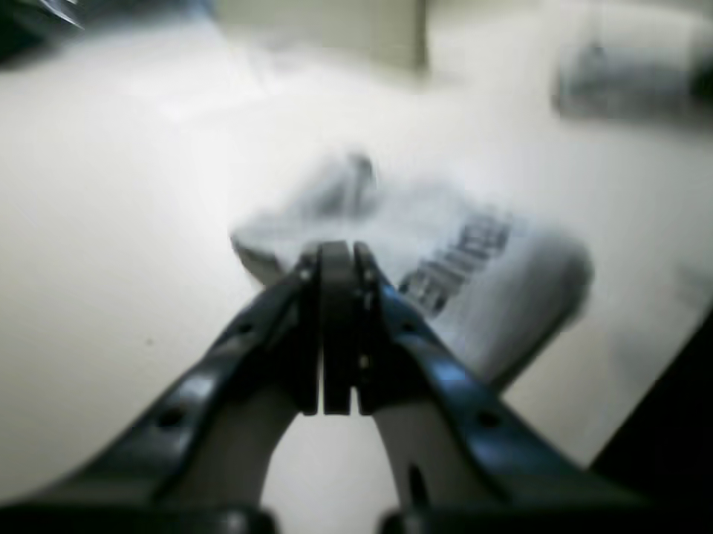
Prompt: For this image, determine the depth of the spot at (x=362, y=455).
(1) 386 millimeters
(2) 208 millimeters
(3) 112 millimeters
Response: 2

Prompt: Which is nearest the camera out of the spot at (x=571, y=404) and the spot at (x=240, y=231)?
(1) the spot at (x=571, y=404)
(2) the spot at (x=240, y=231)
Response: 1

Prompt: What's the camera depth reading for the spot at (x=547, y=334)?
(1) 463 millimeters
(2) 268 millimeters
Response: 2

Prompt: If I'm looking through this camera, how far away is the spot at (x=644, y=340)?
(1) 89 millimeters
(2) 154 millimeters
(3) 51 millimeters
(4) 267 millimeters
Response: 4

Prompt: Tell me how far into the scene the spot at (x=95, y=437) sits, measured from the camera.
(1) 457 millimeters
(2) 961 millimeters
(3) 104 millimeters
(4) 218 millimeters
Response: 4

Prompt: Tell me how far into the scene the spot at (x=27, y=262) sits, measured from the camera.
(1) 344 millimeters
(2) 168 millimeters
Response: 1

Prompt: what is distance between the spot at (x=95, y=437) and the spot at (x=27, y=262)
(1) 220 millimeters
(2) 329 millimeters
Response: 1

